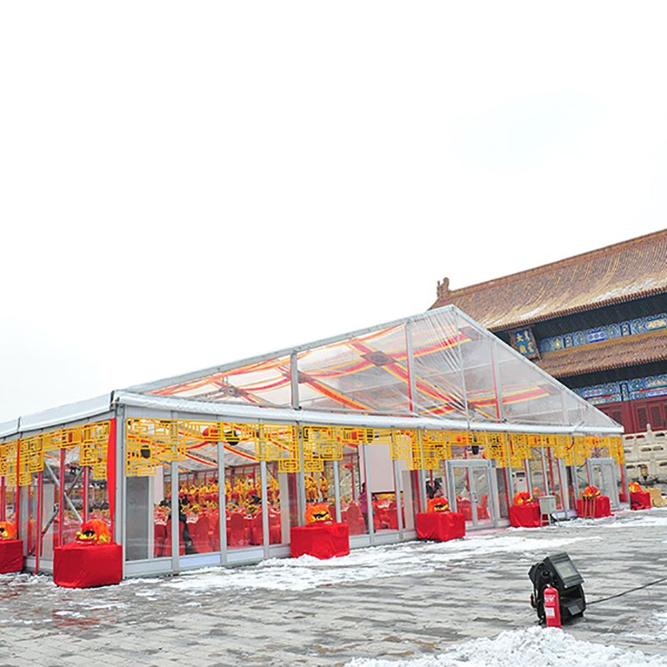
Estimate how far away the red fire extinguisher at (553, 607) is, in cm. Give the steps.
Opposite edges: (549, 586), (553, 627)
Actual size ≈ 30.3 cm
Size in pixels = sqrt((553 - 549)^2 + (627 - 586)^2) = 41 px
Focal length ≈ 690 px
Depth = focal length * actual size / size in pixels = 690 * 30.3 / 41 = 509.9 cm
